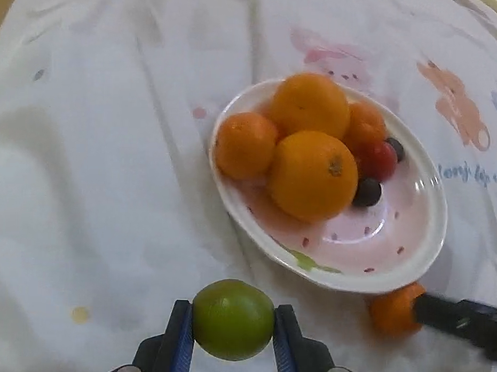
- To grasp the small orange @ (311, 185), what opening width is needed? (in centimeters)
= 5.7
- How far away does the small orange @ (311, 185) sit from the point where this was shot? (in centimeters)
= 19.5
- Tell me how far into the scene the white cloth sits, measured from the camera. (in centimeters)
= 28.4
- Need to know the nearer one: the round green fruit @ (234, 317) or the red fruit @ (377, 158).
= round green fruit
